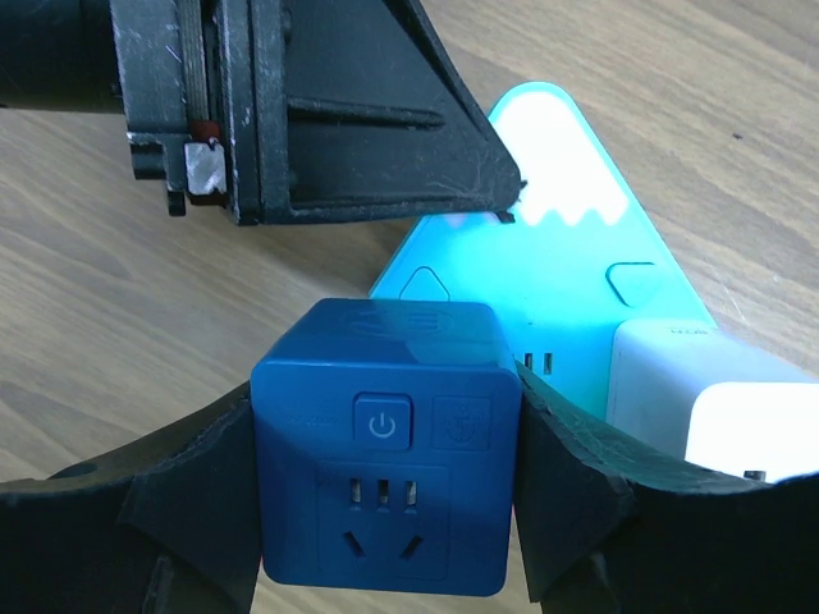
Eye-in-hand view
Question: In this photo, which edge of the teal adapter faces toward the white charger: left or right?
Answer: Right

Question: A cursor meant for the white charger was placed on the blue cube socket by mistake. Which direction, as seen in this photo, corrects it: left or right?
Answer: Right

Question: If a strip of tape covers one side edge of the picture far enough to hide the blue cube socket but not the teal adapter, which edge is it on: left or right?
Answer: Left

